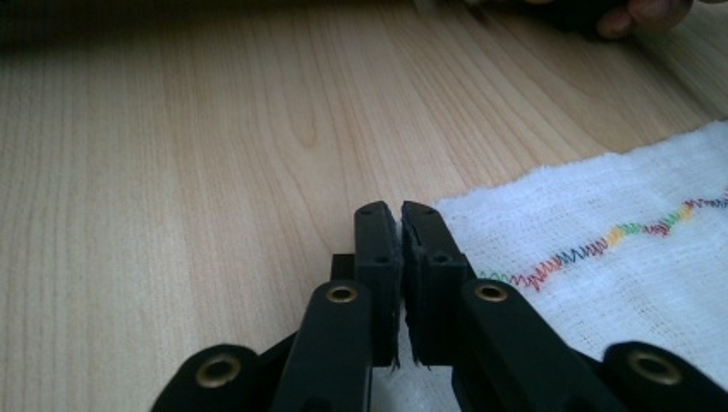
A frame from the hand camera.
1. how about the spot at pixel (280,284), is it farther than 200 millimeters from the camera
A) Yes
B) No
B
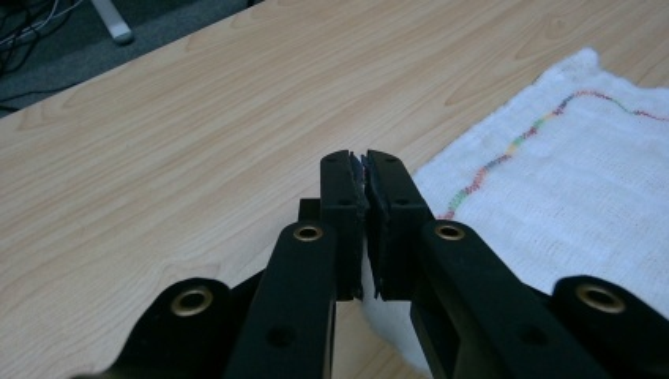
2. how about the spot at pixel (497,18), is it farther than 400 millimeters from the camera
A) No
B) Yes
A
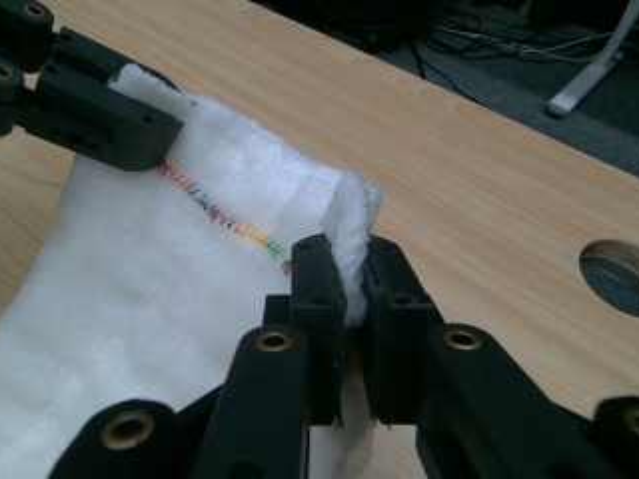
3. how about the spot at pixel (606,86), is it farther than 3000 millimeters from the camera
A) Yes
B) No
B
